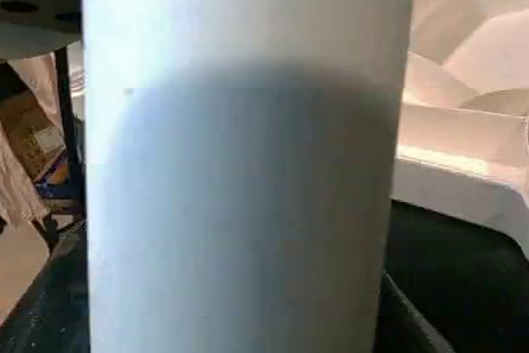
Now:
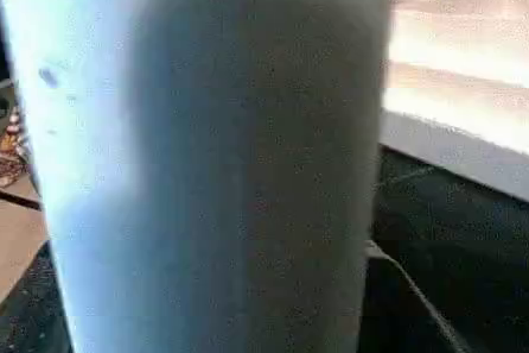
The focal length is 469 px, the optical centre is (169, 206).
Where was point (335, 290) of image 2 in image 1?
on the gripper
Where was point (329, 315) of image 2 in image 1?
on the gripper
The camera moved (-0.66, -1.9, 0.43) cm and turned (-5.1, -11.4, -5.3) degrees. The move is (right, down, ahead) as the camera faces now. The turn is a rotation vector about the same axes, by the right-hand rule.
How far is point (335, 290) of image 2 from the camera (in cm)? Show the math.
In image 1: it moves with the camera, so can't triangulate
Depth ≈ 6.2 cm
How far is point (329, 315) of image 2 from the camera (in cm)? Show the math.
In image 1: it moves with the camera, so can't triangulate
Depth ≈ 6.3 cm
